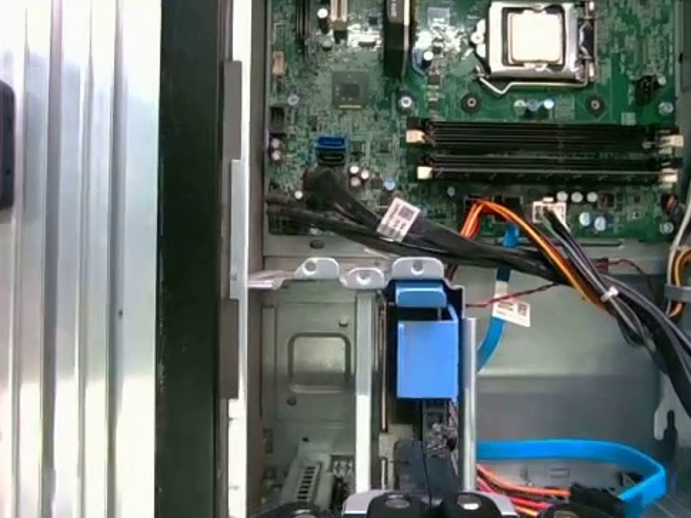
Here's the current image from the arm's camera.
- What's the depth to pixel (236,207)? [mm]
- 182 mm
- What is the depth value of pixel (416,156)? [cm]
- 31.9 cm
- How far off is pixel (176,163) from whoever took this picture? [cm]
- 17.6 cm
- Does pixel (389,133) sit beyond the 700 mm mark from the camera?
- no
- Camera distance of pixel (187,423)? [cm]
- 17.8 cm
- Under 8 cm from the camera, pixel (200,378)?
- no
